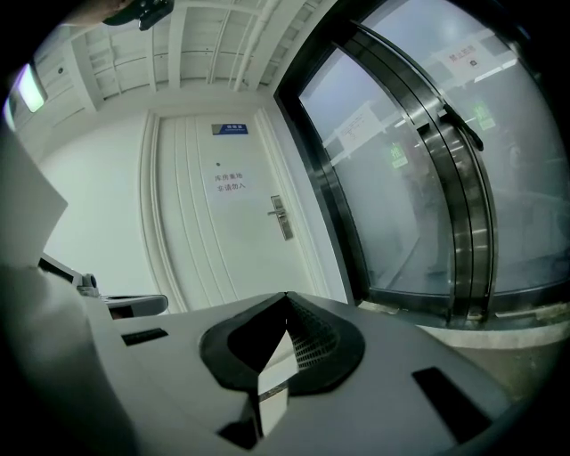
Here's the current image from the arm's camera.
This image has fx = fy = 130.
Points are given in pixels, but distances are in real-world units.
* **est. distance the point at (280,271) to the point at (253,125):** 48.0 inches
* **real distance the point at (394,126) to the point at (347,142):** 13.7 inches
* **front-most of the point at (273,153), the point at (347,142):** the point at (347,142)
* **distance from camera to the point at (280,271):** 35.1 inches
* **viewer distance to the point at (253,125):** 38.7 inches
